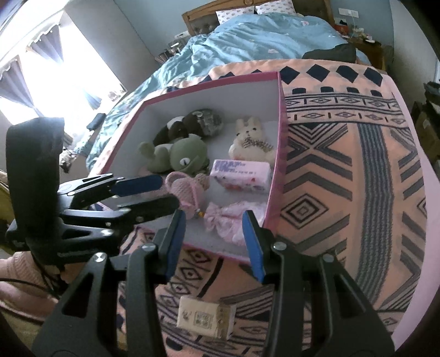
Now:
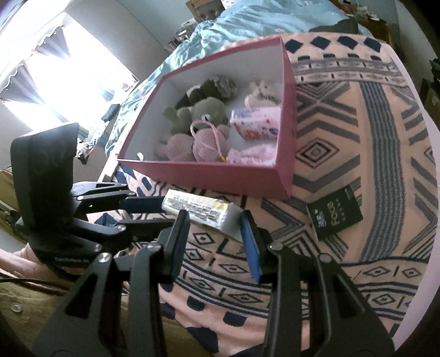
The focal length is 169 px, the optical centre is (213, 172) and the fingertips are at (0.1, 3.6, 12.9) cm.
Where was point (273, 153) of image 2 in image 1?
[256, 216]
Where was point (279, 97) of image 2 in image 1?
[269, 143]
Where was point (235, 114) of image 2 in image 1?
[217, 166]
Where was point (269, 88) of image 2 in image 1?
[259, 130]
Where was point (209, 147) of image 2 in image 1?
[186, 204]
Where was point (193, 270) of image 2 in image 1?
[170, 316]
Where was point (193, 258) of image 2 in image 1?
[170, 305]
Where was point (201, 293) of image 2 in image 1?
[179, 336]
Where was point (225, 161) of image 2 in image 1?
[203, 218]
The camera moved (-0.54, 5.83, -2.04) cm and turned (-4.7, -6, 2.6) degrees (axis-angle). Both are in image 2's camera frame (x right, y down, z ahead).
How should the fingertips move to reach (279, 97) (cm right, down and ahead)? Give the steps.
Same point in image 1: (269, 143)
Lens distortion: too large to triangulate
Depth by eye ≈ 25.3 cm
Right of the camera ≈ 11.3 cm
Down from the camera ≈ -12.9 cm
Offset = (right, down, depth) - fingertips = (11.3, -12.9, 25.3) - (0.1, 3.6, 12.9) = (11.2, -16.5, 12.4) cm
Between the fingers? no
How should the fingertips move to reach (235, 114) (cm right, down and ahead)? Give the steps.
Same point in image 1: (217, 166)
Lens distortion: too large to triangulate
Depth by eye ≈ 24.0 cm
Right of the camera ≈ 3.2 cm
Down from the camera ≈ -8.6 cm
Offset = (right, down, depth) - fingertips = (3.2, -8.6, 24.0) - (0.1, 3.6, 12.9) = (3.1, -12.2, 11.1) cm
Between the fingers? no
